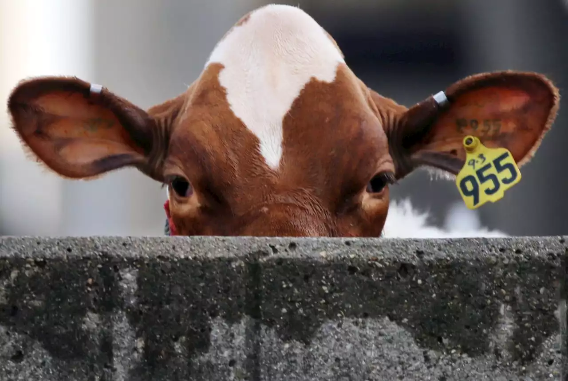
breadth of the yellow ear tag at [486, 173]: 6.5 centimeters
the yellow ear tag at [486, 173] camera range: 80.4 centimeters
